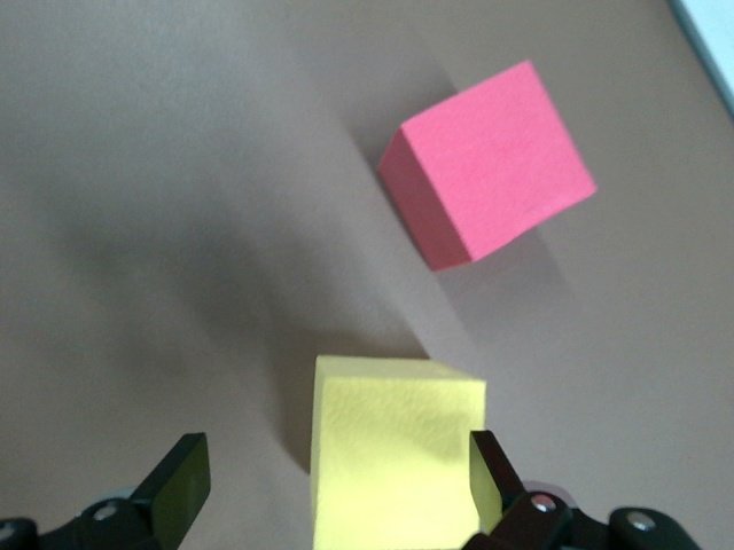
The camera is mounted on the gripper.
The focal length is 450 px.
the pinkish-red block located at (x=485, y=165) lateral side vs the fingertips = right
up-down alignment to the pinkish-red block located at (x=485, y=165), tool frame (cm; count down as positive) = -10.1
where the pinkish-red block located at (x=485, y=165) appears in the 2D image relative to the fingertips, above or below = above
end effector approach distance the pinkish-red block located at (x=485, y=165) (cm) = 1.6
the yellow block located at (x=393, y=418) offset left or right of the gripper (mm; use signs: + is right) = +19
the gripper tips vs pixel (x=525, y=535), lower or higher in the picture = higher
